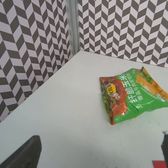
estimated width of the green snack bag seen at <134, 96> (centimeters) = 13.3
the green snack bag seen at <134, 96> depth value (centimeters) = 26.5
